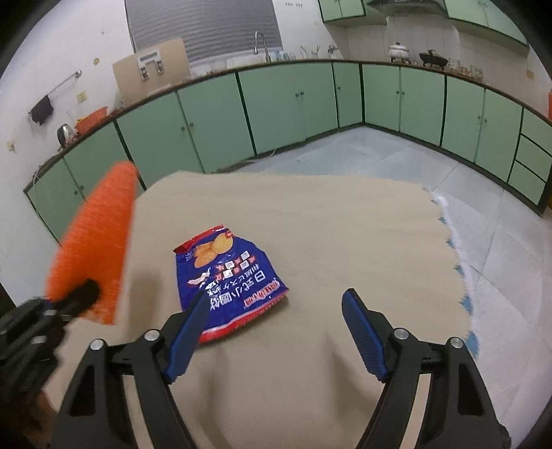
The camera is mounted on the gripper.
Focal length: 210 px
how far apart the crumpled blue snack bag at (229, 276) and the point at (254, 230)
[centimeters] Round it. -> 7 cm
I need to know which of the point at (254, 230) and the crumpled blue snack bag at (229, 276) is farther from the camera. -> The point at (254, 230)
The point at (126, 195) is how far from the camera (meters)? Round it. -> 0.14 m
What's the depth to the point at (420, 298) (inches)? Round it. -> 6 in
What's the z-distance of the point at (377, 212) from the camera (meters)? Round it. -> 0.23 m
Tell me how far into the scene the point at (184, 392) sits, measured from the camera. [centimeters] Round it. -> 12 cm
